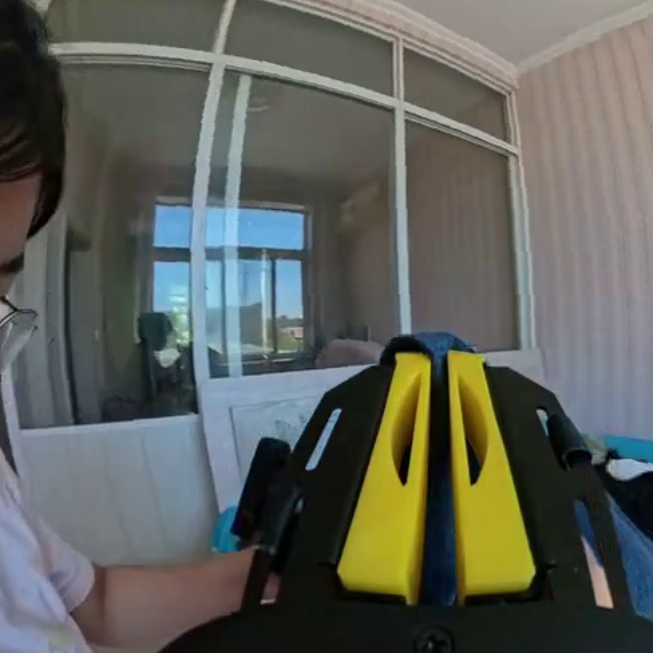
How far from the camera would you say the surface at (589, 217) is? Answer: Around 5.9 feet
I want to know how far the surface at (150, 233) is from the camera. Answer: Around 5.4 feet
From the camera, how far is the surface at (382, 182)? Answer: Around 6.6 feet
Estimate the distance from the camera to the surface at (304, 241). Answer: Around 6.1 feet
Distance between the surface at (213, 208) and the surface at (382, 182) please Answer: Around 3.0 feet
